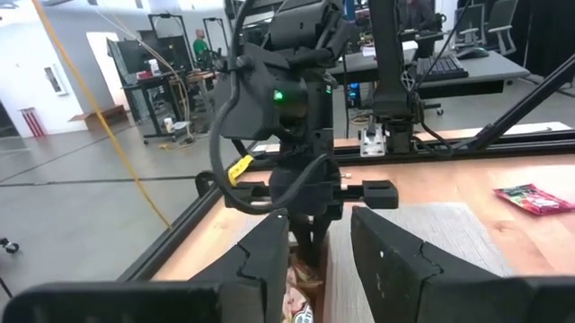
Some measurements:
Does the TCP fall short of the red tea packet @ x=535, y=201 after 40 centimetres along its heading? no
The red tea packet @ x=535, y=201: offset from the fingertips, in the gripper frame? 33.5 centimetres to the right / 13.2 centimetres down / 26.8 centimetres forward
